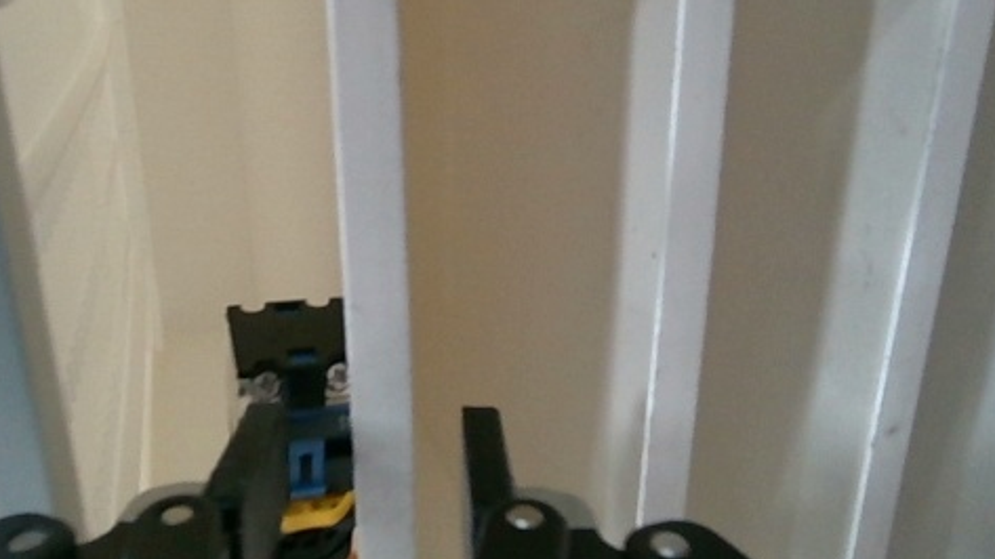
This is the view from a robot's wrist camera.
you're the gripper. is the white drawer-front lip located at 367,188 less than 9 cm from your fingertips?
yes
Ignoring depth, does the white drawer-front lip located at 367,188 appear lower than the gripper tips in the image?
no
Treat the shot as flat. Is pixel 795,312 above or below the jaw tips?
above
